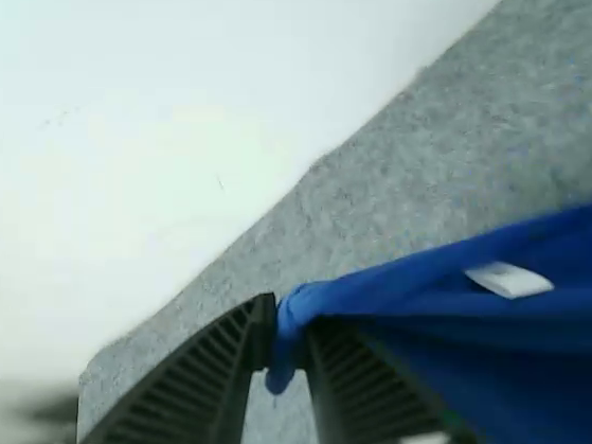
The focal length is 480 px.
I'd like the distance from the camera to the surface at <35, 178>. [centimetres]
36.5 cm.
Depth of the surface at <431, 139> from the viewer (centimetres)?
33.2 cm.
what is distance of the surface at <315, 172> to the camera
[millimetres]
405 mm.
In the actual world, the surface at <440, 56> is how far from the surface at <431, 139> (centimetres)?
7.2 cm.
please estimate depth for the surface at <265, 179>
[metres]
0.407 m.
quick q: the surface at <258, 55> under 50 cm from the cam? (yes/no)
Yes.
